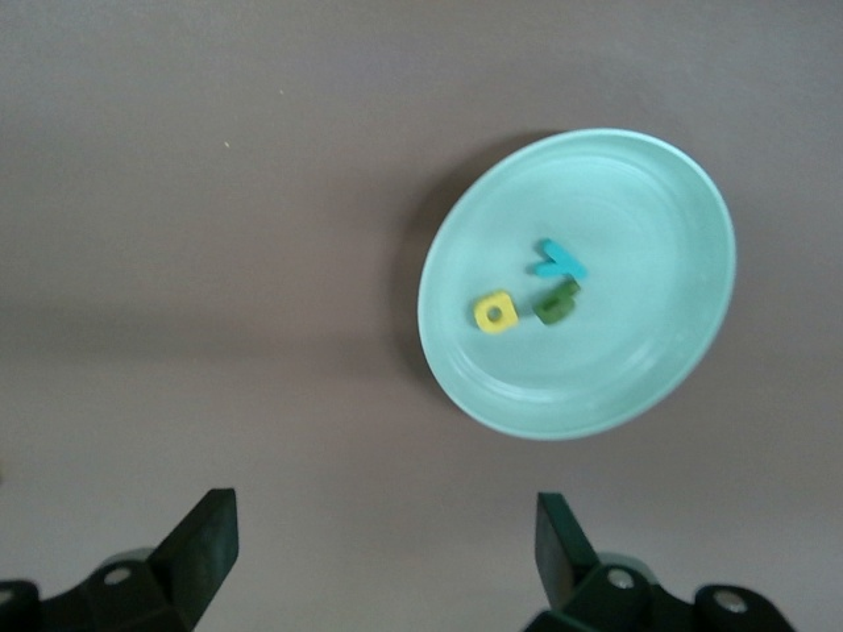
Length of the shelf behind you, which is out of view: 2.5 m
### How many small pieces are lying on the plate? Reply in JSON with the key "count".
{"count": 3}

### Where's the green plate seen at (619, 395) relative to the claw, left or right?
right

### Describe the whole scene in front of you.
A pale turquoise plate sits on a plain greyish surface, holding a few small pieces in yellow, green and blue. Your two dark gripper fingers are visible along the bottom edge of the view, and they aren't holding anything.

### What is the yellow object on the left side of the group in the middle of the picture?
It is a small yellow piece with a hole in it, shaped like a letter O.

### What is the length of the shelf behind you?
2.5 m

